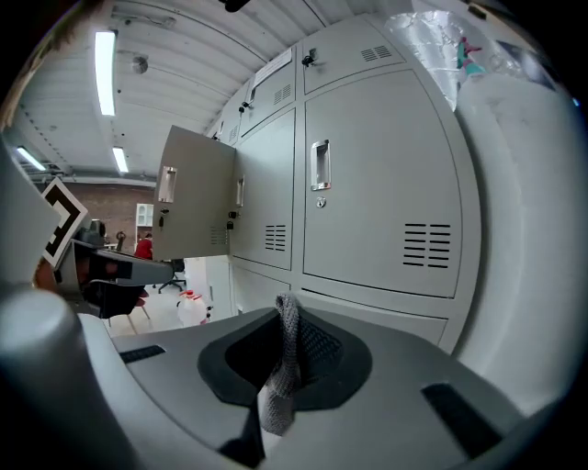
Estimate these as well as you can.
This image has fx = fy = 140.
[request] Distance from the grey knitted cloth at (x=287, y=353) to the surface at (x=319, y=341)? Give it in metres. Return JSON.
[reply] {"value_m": 0.04}
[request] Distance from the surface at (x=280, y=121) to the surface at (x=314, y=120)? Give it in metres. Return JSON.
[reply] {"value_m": 0.12}
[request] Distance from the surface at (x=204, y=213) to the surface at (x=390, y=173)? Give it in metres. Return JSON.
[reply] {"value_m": 0.49}
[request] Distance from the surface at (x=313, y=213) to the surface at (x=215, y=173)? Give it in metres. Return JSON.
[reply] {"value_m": 0.39}
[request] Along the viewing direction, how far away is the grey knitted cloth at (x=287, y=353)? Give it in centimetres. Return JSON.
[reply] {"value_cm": 9}
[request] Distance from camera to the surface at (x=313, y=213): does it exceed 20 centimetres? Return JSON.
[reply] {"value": true}
